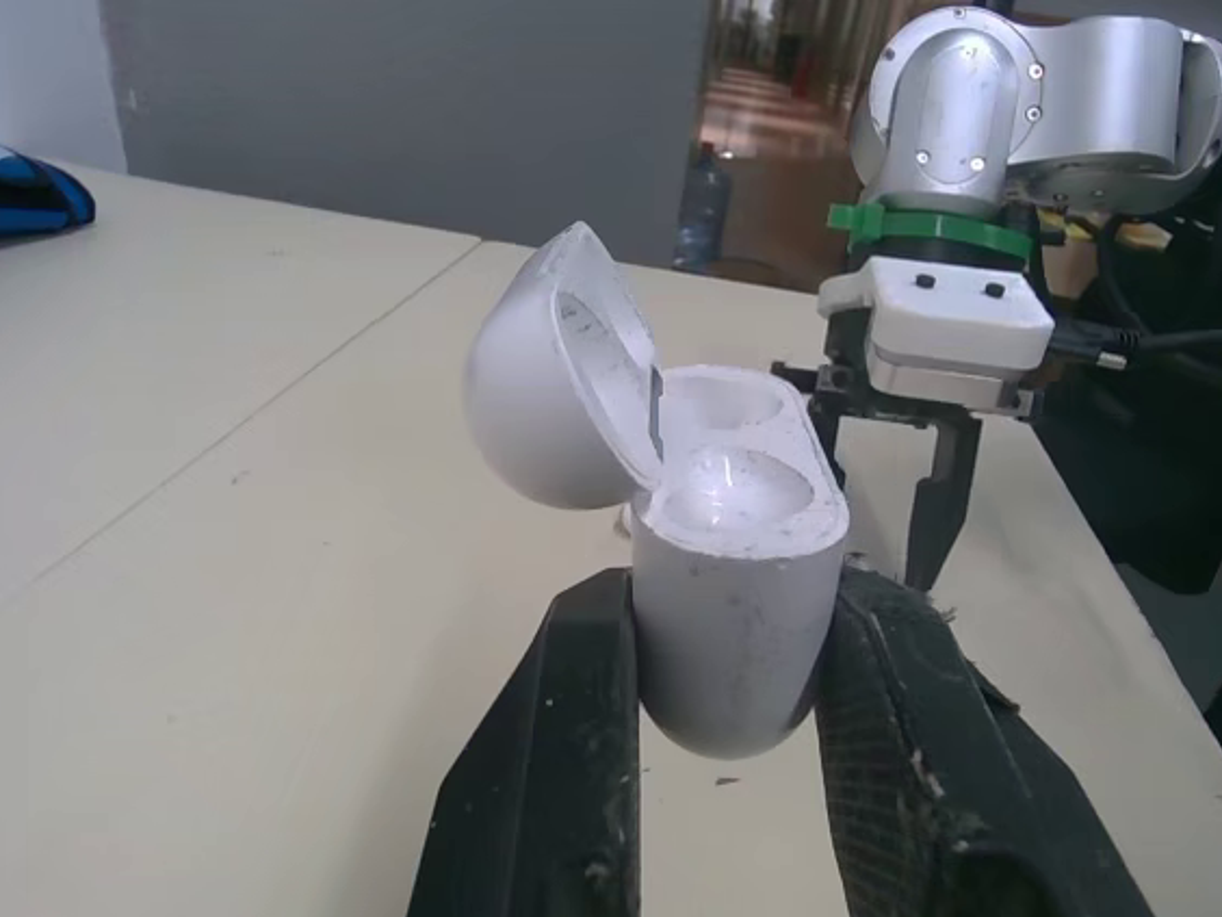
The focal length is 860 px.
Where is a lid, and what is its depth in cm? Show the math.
Pixel: (560, 363)
Edge pixels: (513, 282), (618, 501)
Size in pixels = sqrt((618 - 513)^2 + (501 - 282)^2) = 243 px
True size: about 2.2 cm
Distance from the camera = focal length * true size / size in pixels = 860 * 2.2 / 243 = 7.8 cm
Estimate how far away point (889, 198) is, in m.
0.289
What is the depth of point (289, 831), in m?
0.203
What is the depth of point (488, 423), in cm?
7.7
